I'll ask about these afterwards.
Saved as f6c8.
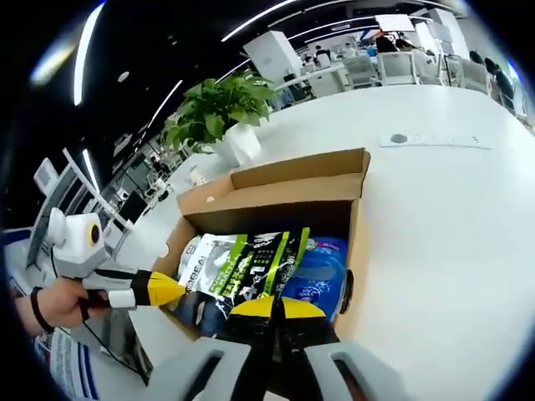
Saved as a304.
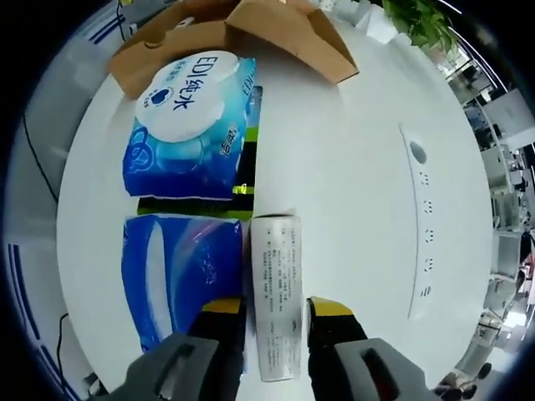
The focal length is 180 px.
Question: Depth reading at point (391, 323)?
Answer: About 16.2 centimetres.

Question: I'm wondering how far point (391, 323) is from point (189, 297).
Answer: About 23.6 centimetres.

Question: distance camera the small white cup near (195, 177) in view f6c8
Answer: About 56.1 centimetres.

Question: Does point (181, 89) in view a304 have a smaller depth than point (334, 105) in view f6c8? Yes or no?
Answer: Yes.

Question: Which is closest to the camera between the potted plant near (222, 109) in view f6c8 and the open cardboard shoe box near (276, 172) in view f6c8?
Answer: The open cardboard shoe box.

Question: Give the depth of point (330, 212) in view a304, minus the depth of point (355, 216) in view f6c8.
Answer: 4.2 centimetres.

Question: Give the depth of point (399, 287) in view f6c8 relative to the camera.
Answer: About 14.0 centimetres.

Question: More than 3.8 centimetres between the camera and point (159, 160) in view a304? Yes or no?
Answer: Yes.

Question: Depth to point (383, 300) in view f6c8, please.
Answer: About 14.2 centimetres.

